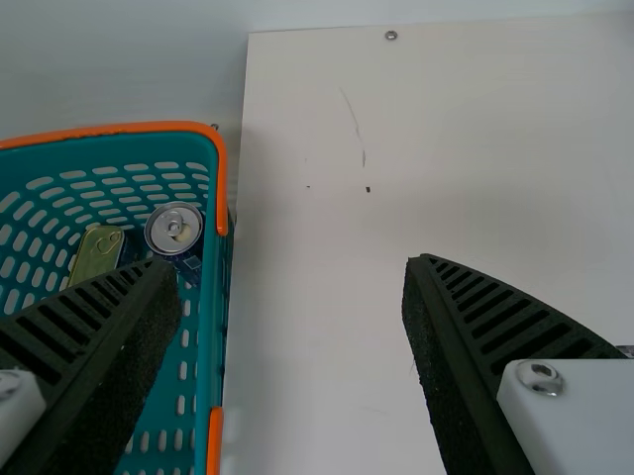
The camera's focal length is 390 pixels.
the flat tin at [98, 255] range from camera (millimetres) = 461
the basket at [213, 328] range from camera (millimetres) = 273
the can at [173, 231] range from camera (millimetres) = 352
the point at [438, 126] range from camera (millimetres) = 397
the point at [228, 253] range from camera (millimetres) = 339
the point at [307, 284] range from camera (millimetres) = 340
